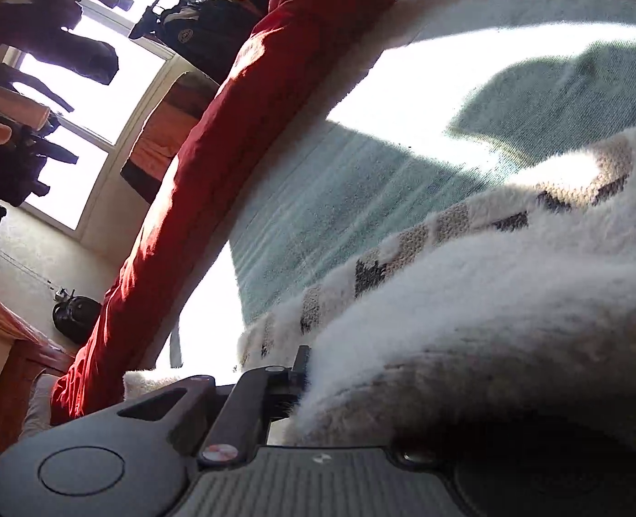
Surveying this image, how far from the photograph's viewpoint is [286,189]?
0.421 metres

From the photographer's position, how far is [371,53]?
0.461 metres

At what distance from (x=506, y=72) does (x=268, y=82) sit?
46.6cm

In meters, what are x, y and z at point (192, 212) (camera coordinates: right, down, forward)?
(-0.247, -0.092, 0.638)

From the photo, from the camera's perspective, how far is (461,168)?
0.648ft

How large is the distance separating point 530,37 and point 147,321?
853mm

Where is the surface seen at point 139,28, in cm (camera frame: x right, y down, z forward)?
(-83.2, -108.7, 116.0)

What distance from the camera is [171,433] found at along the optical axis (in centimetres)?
5.9

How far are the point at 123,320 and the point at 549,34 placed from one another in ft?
2.999

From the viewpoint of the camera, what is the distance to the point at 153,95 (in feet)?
6.200

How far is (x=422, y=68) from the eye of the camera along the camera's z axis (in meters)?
0.307

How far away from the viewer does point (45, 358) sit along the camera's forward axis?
4.182 ft

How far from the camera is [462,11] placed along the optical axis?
1.007ft

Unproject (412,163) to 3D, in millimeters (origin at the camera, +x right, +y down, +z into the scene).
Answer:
(70, -71, 241)

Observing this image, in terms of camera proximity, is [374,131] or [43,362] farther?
[43,362]

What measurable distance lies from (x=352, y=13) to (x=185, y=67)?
1.783 meters

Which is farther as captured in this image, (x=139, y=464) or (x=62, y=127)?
(x=62, y=127)

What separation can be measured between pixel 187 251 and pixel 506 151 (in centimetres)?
62.5

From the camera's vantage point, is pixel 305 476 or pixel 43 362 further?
pixel 43 362

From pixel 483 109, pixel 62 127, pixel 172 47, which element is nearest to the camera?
pixel 483 109

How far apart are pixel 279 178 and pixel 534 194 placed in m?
0.382

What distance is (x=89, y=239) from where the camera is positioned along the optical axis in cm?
225.9

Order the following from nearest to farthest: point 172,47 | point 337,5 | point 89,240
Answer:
point 337,5, point 172,47, point 89,240
